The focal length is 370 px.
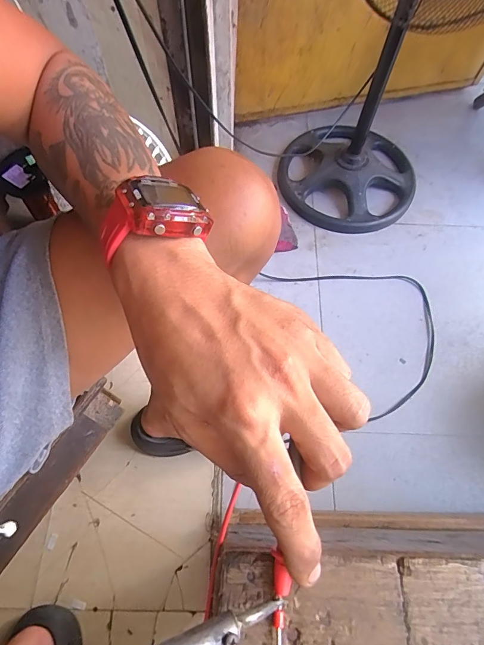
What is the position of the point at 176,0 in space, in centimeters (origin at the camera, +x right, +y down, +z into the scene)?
(-9.6, -47.0, 53.2)

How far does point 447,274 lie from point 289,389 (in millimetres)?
1038

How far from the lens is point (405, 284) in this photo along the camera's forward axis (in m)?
1.008

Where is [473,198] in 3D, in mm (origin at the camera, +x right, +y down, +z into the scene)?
(706, -377, 1113)

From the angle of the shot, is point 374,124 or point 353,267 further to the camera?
point 374,124

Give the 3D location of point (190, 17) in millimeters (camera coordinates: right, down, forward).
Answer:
(-78, -461, 552)

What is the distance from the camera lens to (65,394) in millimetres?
350

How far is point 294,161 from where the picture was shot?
47.58 inches

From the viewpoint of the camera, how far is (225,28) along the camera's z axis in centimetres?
59.6

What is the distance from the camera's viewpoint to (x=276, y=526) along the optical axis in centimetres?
15.6

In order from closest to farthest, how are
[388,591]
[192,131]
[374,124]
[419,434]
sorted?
[388,591], [192,131], [419,434], [374,124]

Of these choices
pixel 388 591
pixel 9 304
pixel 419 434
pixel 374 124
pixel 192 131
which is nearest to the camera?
pixel 388 591

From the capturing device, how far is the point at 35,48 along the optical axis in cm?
25.0

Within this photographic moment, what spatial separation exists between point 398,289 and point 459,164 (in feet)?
1.780

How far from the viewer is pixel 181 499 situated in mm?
639

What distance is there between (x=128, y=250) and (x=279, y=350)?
0.098 m

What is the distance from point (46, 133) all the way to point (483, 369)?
1.027m

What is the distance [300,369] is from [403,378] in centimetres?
83.4

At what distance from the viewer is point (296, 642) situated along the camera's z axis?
17.0 centimetres

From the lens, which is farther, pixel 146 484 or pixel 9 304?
pixel 146 484

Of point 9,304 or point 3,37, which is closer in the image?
point 3,37

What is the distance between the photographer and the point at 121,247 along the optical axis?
19.8 centimetres

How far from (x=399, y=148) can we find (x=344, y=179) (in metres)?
0.260
